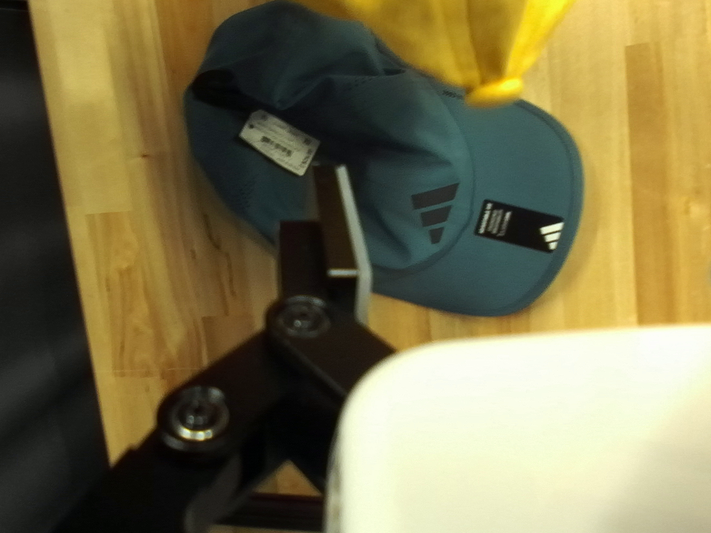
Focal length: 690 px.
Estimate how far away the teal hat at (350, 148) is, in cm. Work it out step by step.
True span ~ 26.7 cm
Endpoints: (197, 76), (567, 251)
Apparent span = sqrt((567 - 197)**2 + (251 - 76)**2) = 409 px
Depth = focal length * true span / apparent span = 690 * 26.7 / 409 = 45.0 cm
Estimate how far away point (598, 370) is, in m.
0.073
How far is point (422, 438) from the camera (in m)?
0.068
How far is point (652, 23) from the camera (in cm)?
43.1
